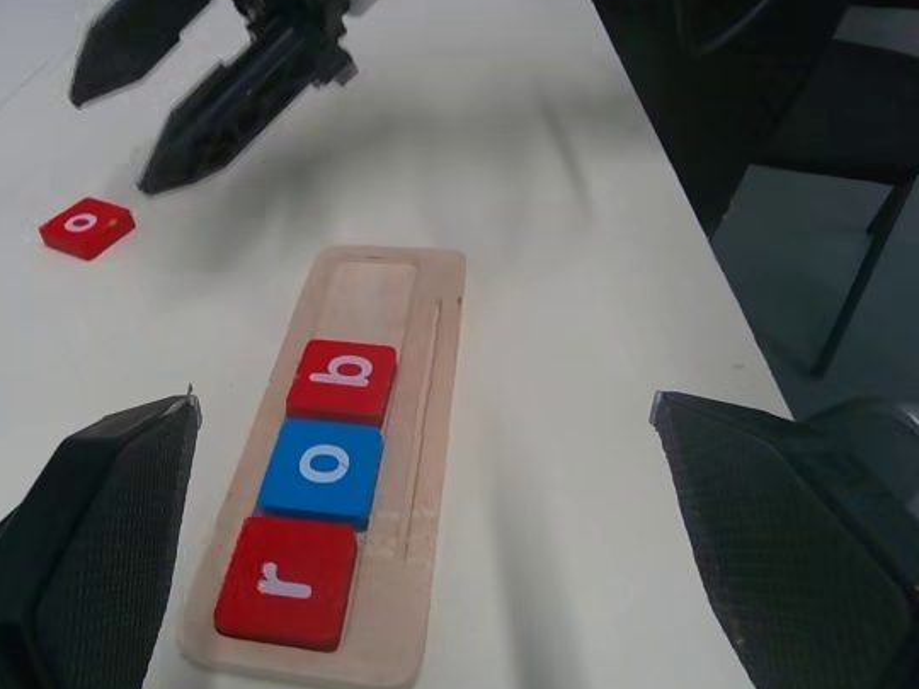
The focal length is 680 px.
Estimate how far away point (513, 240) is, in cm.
27.7
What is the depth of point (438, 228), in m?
0.286
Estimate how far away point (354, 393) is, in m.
0.206
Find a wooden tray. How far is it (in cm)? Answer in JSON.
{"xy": [395, 298], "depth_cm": 24.9}
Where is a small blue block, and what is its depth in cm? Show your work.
Pixel: (324, 465)
Endpoints: (271, 461), (374, 480)
Apparent size = √((374 - 271)² + (480 - 461)²) = 105 px
Actual size ≈ 3.0 cm
Distance from the camera = focal length × actual size / apparent size = 680 × 3.0 / 105 = 19.4 cm
